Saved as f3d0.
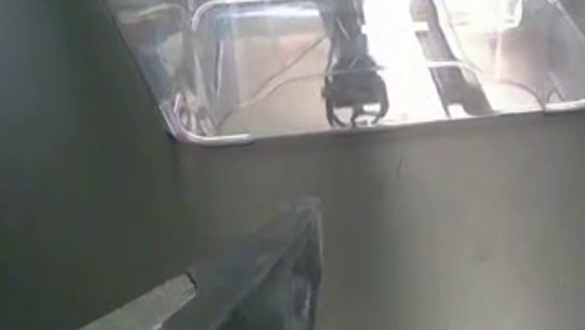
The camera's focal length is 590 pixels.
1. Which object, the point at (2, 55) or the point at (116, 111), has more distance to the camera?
the point at (2, 55)
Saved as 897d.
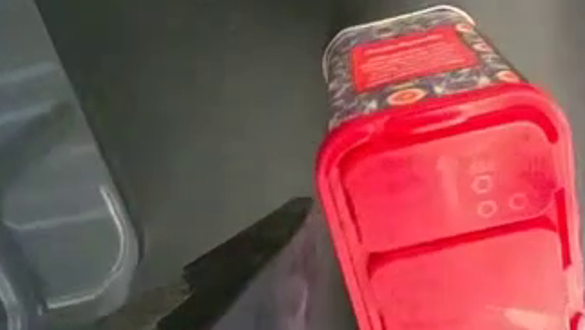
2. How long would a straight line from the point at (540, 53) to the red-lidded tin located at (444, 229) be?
about 100 millimetres
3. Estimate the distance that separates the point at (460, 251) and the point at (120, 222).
about 134 millimetres
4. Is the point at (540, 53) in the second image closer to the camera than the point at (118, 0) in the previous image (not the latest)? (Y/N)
Y
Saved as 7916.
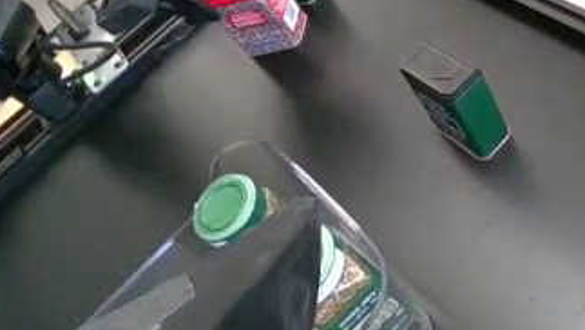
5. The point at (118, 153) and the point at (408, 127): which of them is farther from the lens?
the point at (118, 153)
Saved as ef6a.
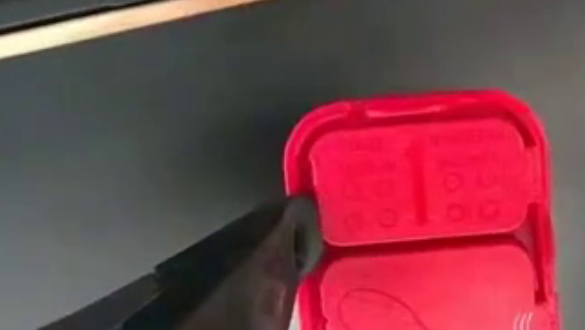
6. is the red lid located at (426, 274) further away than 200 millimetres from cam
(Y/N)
N
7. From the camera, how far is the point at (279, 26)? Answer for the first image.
about 246 millimetres
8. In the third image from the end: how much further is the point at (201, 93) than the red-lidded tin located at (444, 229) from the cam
about 86 millimetres
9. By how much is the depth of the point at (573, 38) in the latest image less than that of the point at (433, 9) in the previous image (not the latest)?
347 millimetres
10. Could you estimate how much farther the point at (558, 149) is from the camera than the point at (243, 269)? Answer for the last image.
about 105 millimetres
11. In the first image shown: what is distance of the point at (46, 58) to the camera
about 381 millimetres
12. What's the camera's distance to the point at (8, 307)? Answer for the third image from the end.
about 229 millimetres
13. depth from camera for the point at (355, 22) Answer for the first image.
about 243 millimetres
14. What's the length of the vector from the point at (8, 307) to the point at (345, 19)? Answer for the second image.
about 155 millimetres
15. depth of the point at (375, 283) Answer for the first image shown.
about 230 millimetres
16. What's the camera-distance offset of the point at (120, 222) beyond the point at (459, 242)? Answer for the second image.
about 103 millimetres
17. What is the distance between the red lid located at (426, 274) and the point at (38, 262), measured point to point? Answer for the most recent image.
about 123 millimetres
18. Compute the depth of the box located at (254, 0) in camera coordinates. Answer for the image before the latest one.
about 534 millimetres
